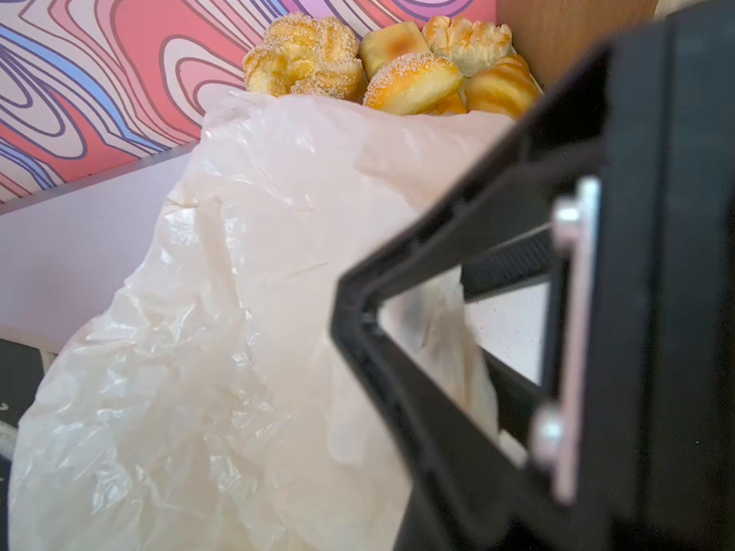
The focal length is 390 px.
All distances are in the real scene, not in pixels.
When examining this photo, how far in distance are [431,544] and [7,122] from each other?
0.64m

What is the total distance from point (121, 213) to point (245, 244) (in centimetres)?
40.0

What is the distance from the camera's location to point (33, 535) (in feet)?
0.60

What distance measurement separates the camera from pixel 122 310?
20.5 centimetres

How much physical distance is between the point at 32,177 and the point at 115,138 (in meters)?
0.12

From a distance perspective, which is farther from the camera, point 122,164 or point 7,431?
point 122,164

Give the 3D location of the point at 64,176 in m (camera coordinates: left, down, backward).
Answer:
(0.381, -0.124, -0.581)

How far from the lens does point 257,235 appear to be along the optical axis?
0.622 feet

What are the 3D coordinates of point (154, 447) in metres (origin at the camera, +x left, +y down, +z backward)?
(0.084, 0.065, -0.186)

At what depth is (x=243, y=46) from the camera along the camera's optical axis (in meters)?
0.48

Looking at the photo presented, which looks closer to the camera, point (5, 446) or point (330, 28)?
point (5, 446)

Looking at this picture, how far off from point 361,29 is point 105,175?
0.37 meters

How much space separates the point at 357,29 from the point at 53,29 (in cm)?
30.5

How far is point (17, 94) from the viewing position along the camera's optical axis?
492mm

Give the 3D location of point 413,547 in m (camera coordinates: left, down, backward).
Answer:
(-0.008, 0.041, -0.066)

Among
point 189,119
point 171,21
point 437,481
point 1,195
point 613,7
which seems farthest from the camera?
point 1,195

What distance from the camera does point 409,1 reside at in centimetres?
45.4

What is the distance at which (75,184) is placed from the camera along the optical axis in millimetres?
576

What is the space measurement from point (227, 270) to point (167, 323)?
34 millimetres

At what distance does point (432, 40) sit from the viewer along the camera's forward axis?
1.459 feet

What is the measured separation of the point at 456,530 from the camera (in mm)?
54

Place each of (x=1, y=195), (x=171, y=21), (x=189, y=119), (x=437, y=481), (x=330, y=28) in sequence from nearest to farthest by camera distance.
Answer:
(x=437, y=481) < (x=330, y=28) < (x=171, y=21) < (x=189, y=119) < (x=1, y=195)

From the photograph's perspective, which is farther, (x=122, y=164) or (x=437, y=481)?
(x=122, y=164)
